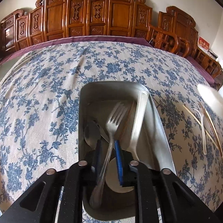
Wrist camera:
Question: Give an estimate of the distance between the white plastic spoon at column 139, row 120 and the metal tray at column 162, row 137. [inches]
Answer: 1.8 in

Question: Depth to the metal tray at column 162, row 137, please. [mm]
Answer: 143 mm

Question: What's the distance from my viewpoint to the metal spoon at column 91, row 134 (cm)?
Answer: 16.9 cm

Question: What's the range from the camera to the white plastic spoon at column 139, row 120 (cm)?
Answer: 16.4 cm

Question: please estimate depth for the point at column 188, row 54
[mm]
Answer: 581 mm

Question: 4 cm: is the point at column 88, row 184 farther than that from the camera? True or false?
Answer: true

